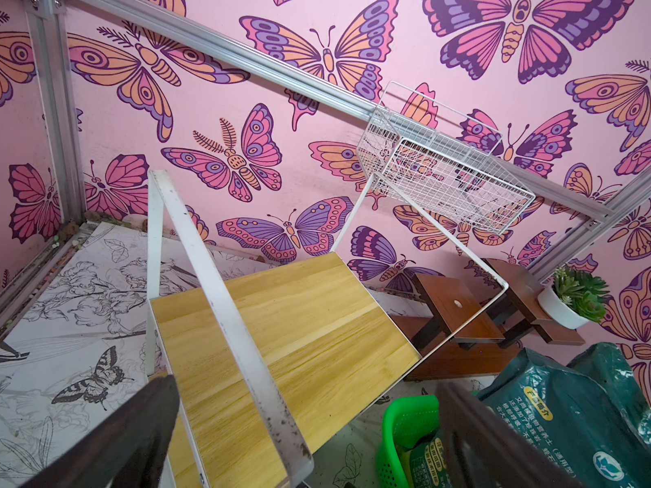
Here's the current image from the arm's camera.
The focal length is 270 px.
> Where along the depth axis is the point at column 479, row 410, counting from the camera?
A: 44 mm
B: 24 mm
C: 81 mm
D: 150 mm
C
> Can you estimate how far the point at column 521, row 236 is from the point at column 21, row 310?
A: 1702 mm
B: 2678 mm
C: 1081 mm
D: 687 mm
C
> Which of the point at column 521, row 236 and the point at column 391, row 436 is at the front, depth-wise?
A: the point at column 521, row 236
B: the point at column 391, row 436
B
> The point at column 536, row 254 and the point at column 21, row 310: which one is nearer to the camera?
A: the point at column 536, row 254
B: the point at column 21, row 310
B
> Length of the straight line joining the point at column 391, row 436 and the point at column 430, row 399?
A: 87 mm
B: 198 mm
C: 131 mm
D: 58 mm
C
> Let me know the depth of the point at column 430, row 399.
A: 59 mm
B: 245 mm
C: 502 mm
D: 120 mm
C
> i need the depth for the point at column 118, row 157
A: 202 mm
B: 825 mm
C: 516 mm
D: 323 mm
C
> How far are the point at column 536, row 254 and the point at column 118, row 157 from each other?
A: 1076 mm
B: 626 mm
A
